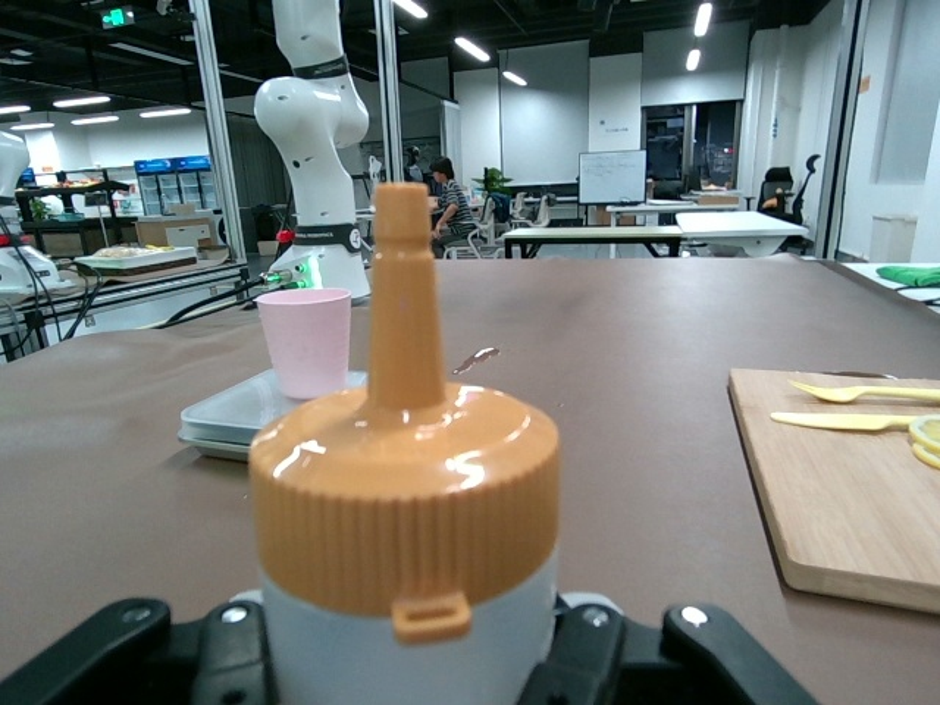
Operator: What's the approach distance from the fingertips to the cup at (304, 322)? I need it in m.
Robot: 0.286 metres.
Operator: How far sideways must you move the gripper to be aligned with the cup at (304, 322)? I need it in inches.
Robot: Left: 4.6 inches.
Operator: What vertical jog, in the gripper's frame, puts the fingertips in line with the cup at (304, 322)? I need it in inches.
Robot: Up: 2.1 inches.
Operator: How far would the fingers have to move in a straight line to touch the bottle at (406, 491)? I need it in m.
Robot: 0.092 metres.
